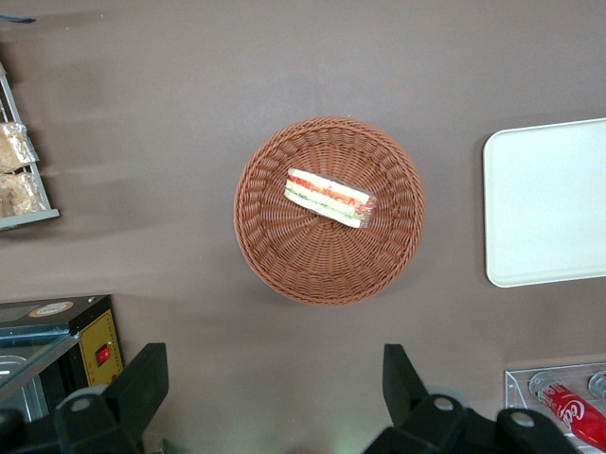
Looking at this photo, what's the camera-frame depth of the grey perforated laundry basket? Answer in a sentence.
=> I can't spot any grey perforated laundry basket.
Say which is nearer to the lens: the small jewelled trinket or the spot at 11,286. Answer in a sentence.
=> I don't see the small jewelled trinket anywhere in the frame.
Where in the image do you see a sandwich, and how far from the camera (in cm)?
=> 329,199, 51.5cm
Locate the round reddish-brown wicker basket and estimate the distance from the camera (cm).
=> 265,246, 60.4cm
